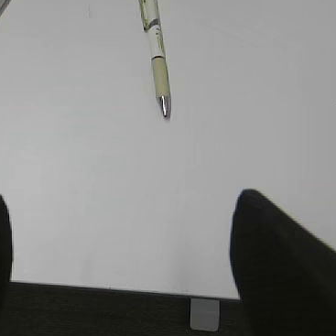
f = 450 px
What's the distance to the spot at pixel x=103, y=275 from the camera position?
The camera is 31.4 cm from the spot at pixel x=103, y=275.
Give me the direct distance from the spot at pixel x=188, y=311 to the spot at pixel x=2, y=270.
It's about 95.5 cm.
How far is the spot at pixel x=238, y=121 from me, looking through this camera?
I'd estimate 36.5 cm.
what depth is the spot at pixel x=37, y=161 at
Its depth is about 33.8 cm.
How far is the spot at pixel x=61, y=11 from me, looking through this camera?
That's 39.0 cm.
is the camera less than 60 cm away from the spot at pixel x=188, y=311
no
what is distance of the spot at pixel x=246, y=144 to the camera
Roughly 35.9 cm from the viewpoint.
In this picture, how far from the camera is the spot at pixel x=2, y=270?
Somewhere near 11.0 cm.
